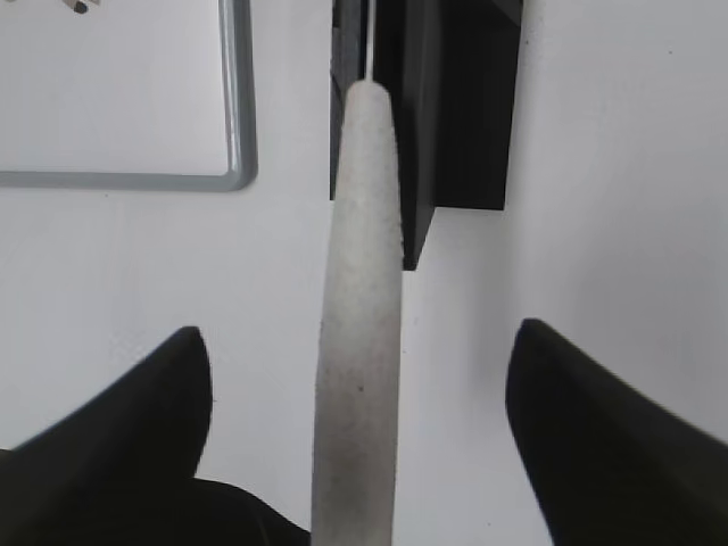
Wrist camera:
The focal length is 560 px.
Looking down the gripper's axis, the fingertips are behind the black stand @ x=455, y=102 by 6 inches.
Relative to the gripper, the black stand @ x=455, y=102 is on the right.
